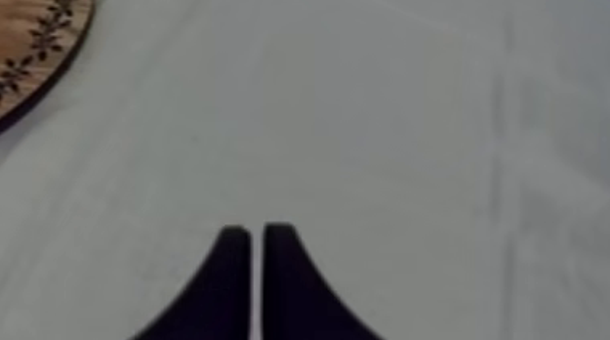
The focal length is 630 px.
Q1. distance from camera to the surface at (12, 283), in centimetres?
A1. Maybe 26.4 centimetres.

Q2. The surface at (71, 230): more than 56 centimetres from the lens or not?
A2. no

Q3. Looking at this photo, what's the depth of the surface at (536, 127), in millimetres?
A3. 420 millimetres.

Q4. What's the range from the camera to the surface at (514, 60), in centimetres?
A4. Roughly 46.5 centimetres from the viewpoint.

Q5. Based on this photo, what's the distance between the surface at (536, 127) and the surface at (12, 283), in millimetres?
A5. roughly 347 millimetres

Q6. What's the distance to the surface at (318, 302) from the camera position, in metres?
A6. 0.086 metres.

